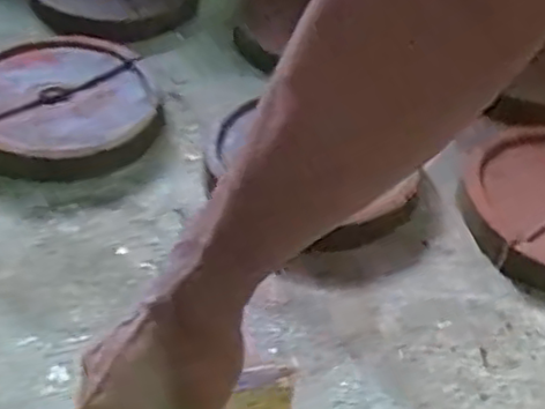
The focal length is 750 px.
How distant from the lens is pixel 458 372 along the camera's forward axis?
21.80 inches

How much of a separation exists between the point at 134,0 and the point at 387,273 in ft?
1.475

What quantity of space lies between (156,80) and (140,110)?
2.82 inches

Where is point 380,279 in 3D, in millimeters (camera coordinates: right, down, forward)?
(88, 61, 612)

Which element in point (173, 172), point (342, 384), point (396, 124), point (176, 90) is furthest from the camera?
point (176, 90)

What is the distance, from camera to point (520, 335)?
583 millimetres

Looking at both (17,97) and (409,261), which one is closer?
(409,261)

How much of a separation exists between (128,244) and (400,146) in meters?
0.361

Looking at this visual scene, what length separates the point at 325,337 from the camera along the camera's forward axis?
0.568m

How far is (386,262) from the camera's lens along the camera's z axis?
0.623 m

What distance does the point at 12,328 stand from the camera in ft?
1.821

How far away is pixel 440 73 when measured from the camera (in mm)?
283

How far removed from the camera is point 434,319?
58.7 centimetres

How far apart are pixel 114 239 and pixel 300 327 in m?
0.172

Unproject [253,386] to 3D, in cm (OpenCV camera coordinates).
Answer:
(-1.2, 11.0, 45.8)

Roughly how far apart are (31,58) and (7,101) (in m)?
0.073

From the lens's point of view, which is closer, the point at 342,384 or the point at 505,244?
the point at 342,384

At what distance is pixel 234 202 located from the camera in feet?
1.084

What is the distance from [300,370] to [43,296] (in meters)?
0.206

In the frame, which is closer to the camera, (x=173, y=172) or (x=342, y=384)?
(x=342, y=384)

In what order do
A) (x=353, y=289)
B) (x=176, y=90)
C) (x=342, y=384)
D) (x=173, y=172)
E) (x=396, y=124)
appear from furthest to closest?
(x=176, y=90) > (x=173, y=172) > (x=353, y=289) > (x=342, y=384) > (x=396, y=124)

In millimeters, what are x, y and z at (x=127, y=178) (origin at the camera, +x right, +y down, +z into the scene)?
(-130, -23, 676)

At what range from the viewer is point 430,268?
624 millimetres
